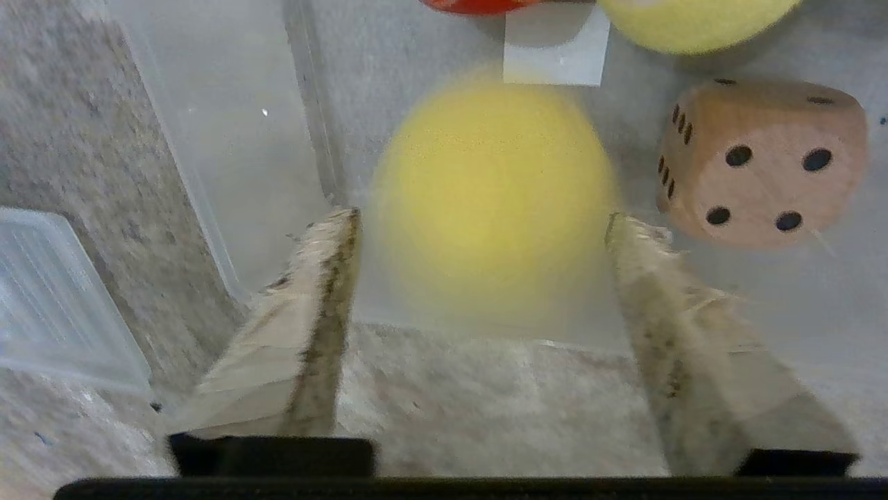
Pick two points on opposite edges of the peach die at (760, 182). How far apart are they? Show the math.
Physical size ~ 5.9 cm
Edges: (754, 248), (770, 80)
Apparent size = sqrt((770 - 754)**2 + (248 - 80)**2) = 169 px
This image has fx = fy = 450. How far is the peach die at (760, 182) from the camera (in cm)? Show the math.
Distance from the camera = focal length * physical size / apparent size = 450 * 5.9 / 169 = 15.7 cm
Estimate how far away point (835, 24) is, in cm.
15.7
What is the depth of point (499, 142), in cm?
19.5
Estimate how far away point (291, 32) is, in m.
0.213
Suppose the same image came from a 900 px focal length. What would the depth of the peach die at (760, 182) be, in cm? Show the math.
Distance from the camera = focal length * physical size / apparent size = 900 * 5.9 / 169 = 31.4 cm
